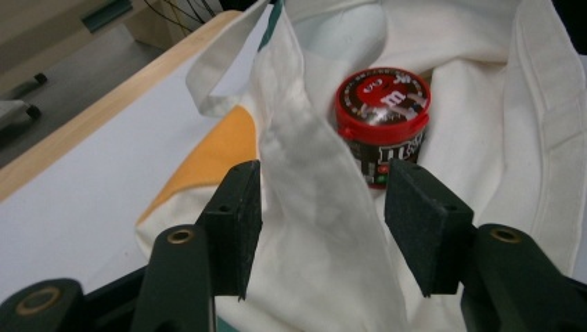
To fit around the red lid, the fingers should spread 6.1 cm.
The depth of the red lid is 20.6 cm.
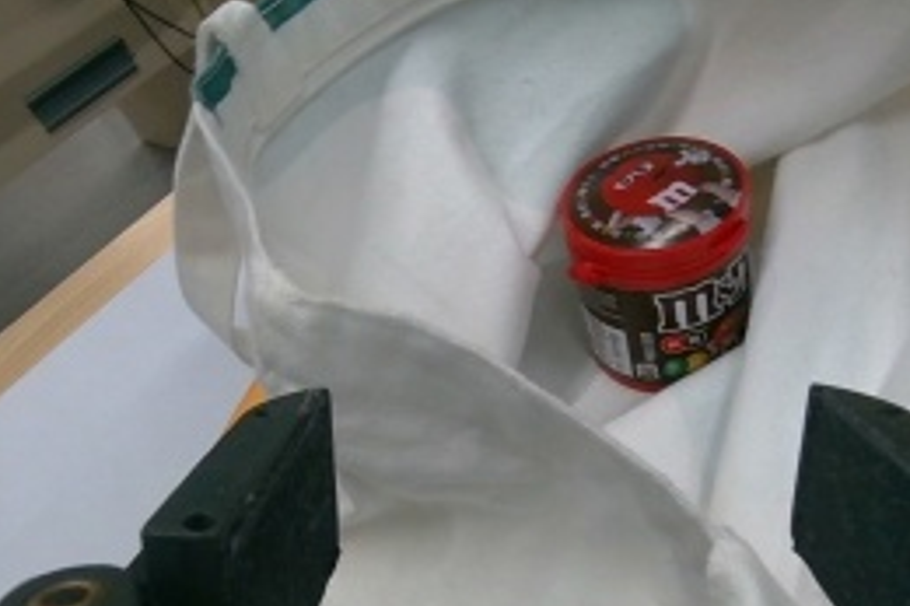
The depth of the red lid is 25.3 cm.
